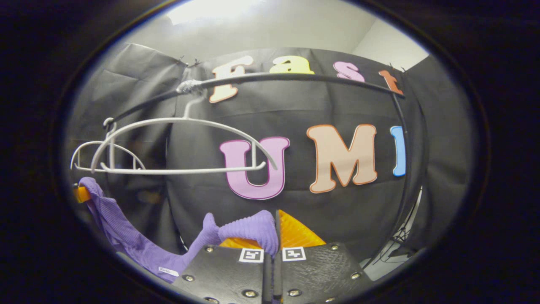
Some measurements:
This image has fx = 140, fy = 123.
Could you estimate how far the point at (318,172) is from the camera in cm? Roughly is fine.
Maybe 51 centimeters.

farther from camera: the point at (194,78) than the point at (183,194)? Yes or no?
yes

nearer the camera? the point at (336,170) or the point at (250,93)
It looks like the point at (336,170) is nearer.

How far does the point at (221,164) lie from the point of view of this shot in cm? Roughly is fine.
That's 48 centimeters.

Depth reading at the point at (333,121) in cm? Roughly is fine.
That's 54 centimeters.

